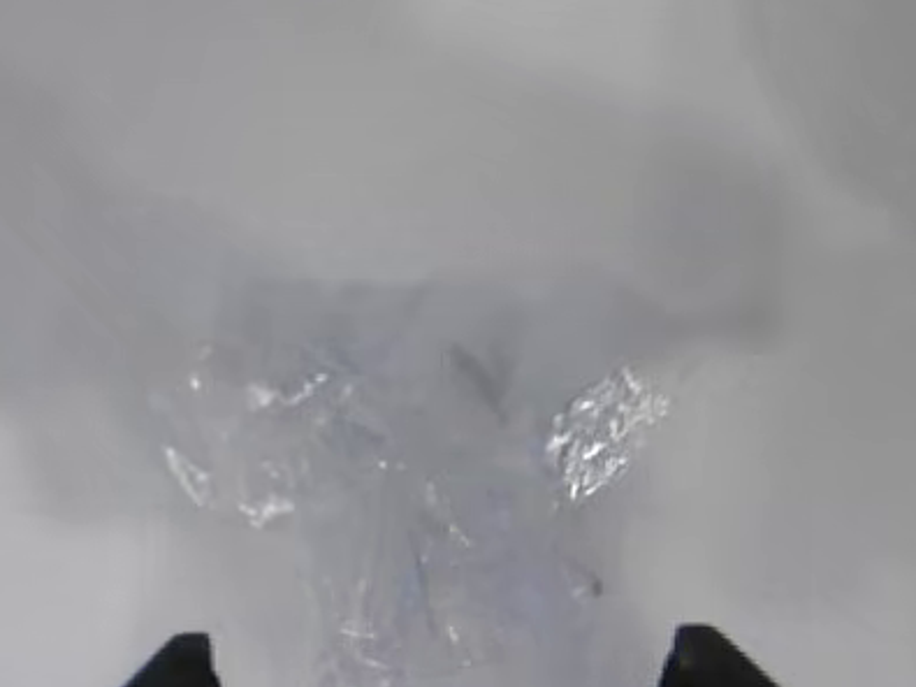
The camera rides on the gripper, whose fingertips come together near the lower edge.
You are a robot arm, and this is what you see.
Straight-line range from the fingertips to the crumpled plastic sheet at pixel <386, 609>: 0.07 m.
